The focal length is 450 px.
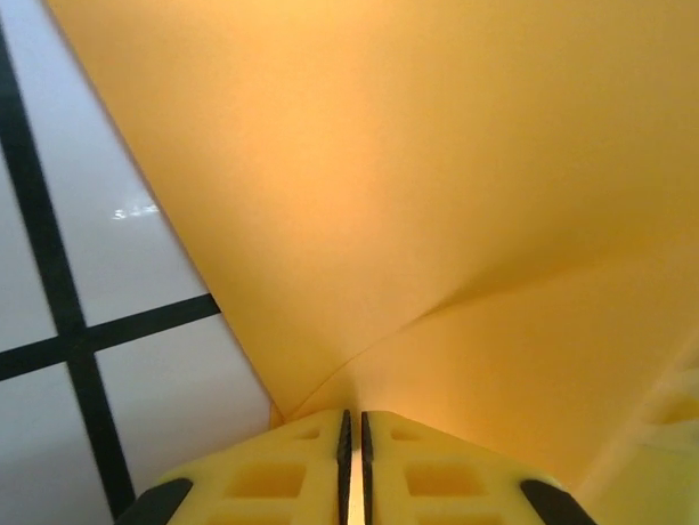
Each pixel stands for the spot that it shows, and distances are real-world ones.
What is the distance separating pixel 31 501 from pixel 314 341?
5.0cm

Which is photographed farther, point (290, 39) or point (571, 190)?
point (571, 190)

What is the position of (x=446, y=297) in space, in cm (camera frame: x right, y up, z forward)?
(2.0, -0.7, 9.5)

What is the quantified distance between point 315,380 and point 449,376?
0.102ft

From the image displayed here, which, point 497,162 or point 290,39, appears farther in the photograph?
point 497,162

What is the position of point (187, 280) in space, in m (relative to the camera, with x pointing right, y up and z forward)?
(-0.027, -0.003, 0.075)

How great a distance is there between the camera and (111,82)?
6.4 cm

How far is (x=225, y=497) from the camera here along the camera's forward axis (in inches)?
2.38

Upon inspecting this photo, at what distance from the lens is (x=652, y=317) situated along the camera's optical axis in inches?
4.37

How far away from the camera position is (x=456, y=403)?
10.2 centimetres

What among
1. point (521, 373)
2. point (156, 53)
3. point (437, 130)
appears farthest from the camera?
point (521, 373)

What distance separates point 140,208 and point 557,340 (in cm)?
9.4

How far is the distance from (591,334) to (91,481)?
0.108 m

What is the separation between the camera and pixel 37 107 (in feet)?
0.199

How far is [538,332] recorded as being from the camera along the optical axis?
10.6cm

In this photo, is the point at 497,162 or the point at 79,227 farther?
the point at 497,162

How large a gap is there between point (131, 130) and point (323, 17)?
0.034m

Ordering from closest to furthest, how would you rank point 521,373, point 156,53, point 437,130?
point 156,53, point 437,130, point 521,373

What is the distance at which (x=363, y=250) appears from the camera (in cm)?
8.5

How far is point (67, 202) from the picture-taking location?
6.4cm

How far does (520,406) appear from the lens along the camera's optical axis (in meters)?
0.107

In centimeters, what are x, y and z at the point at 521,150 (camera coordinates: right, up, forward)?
(3.5, 2.3, 9.2)

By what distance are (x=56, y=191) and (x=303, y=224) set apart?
3.7cm
